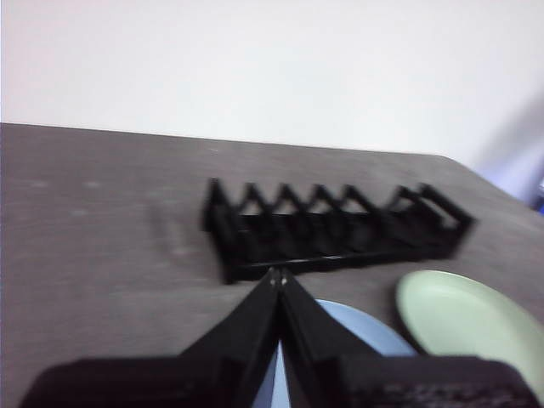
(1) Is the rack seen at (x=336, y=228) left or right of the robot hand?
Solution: Hmm, right.
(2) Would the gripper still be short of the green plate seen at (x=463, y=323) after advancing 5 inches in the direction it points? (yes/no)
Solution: yes
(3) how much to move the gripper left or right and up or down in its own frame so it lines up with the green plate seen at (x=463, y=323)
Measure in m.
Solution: The gripper should go 0.236 metres to the right and 0.244 metres down.
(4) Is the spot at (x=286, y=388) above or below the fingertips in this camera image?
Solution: In the camera image, the spot at (x=286, y=388) is below the fingertips.
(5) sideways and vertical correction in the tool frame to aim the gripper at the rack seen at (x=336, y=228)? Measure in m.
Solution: In gripper coordinates, pointing the fingers straight at the rack seen at (x=336, y=228) calls for a shift of 0.081 metres to the right and 0.150 metres down.
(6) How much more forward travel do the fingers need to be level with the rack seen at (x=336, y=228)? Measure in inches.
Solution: 15.1 inches forward.
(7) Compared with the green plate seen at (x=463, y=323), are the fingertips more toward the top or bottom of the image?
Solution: The fingertips are nearer the top of the image than the green plate seen at (x=463, y=323).
